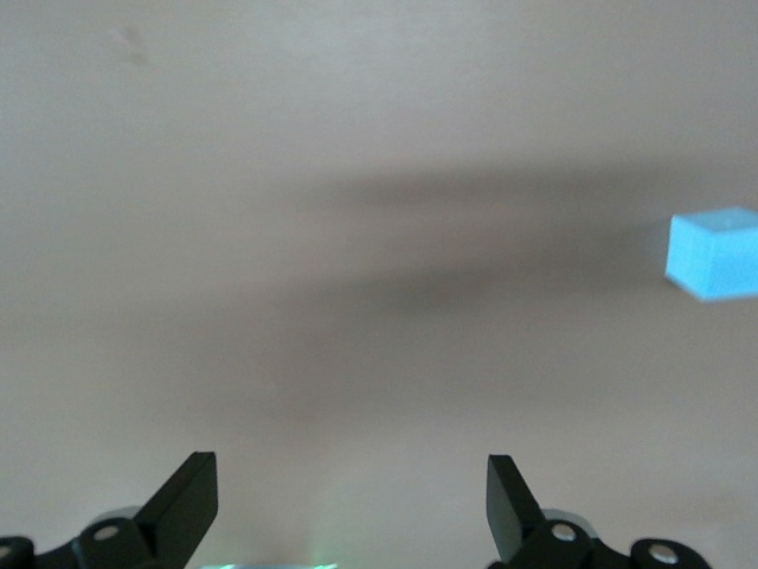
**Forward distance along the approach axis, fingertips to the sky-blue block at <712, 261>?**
23.3 centimeters

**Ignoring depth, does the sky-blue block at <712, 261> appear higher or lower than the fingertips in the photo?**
higher

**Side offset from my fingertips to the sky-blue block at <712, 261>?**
29.3 centimeters right

